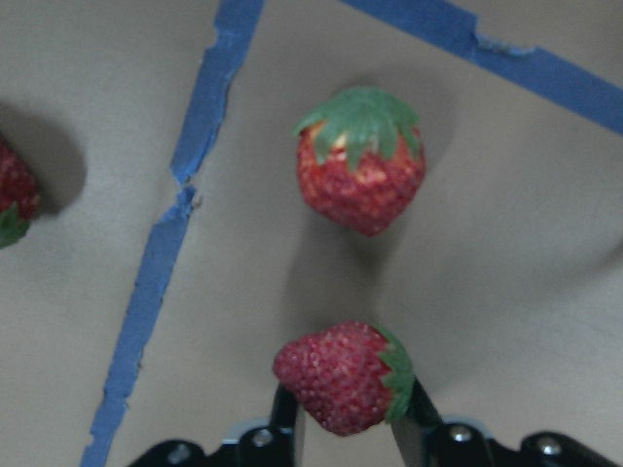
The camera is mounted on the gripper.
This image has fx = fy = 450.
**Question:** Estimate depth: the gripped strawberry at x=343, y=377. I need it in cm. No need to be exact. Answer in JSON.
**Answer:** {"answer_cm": 12}

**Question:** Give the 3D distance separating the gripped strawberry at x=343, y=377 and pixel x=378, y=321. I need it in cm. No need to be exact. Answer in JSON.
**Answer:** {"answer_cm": 3}

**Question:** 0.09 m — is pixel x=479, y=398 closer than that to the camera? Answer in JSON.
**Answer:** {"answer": false}

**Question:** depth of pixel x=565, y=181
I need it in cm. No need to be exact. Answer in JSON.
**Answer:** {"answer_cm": 12}

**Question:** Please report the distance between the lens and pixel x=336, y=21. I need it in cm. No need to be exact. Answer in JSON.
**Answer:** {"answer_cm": 11}

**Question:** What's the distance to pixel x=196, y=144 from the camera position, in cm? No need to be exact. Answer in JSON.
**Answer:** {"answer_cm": 12}

